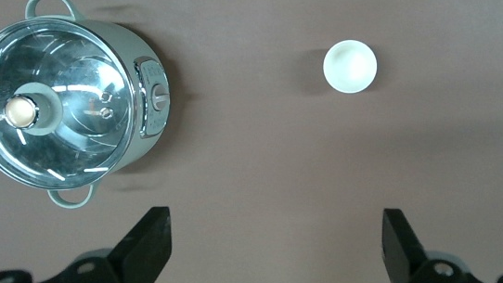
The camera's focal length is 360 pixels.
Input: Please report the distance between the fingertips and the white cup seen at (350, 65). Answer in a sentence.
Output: The gap between the jaw tips and the white cup seen at (350, 65) is about 42 cm.
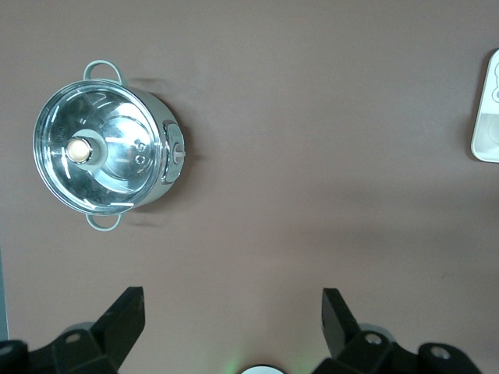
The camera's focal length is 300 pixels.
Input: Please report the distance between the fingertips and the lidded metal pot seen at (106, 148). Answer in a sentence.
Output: The gap between the jaw tips and the lidded metal pot seen at (106, 148) is about 44 cm.
